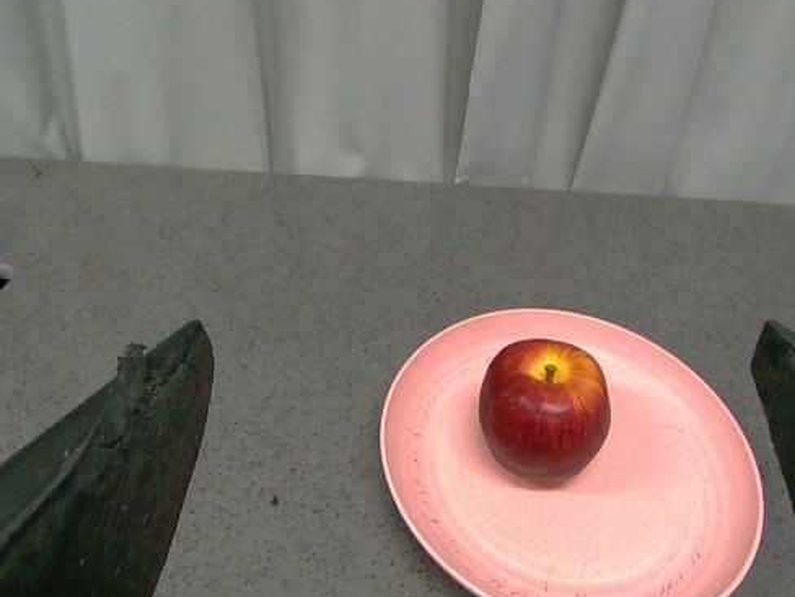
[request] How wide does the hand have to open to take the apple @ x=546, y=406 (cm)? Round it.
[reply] 7 cm.
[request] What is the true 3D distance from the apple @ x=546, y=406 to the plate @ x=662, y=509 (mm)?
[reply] 104 mm.
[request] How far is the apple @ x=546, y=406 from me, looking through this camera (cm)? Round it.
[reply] 36 cm.
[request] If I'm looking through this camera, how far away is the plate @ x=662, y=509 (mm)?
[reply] 382 mm.
